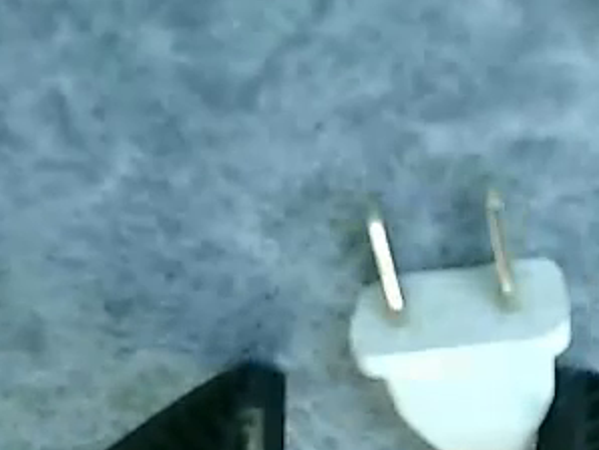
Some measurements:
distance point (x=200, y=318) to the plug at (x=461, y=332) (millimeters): 37
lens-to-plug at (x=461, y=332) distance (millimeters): 114
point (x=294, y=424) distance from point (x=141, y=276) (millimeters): 33
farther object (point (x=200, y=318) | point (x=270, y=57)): point (x=200, y=318)
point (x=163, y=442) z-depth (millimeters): 108
